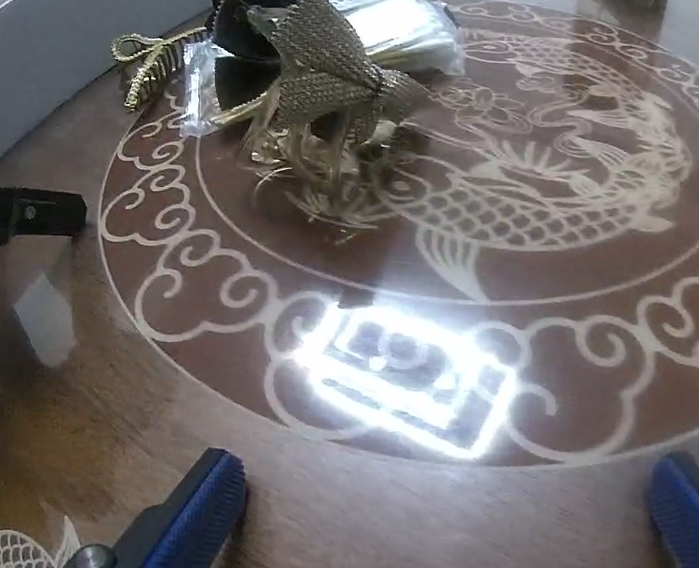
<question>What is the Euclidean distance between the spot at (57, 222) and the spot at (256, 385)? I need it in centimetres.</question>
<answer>About 12.5 cm.</answer>
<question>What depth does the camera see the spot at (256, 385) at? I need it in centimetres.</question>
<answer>About 13.9 cm.</answer>
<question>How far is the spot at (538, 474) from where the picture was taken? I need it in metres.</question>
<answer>About 0.108 m.</answer>
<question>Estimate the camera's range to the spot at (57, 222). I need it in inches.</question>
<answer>About 7.3 in.</answer>
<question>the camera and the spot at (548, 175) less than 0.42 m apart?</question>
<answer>Yes.</answer>
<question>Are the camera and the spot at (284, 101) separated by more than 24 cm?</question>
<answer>No.</answer>
